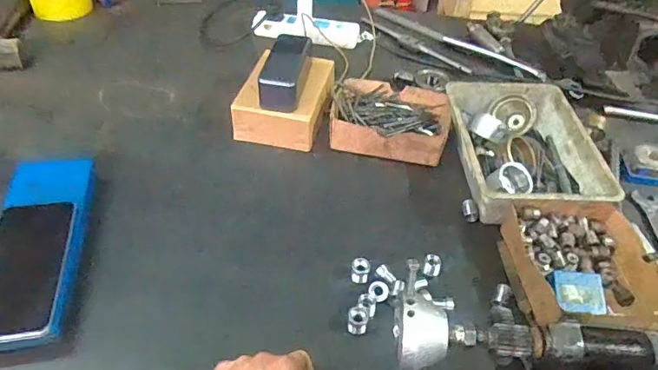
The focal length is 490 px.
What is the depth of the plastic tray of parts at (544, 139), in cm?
68.5
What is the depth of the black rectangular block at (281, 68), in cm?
71.4
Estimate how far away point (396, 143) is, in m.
0.717
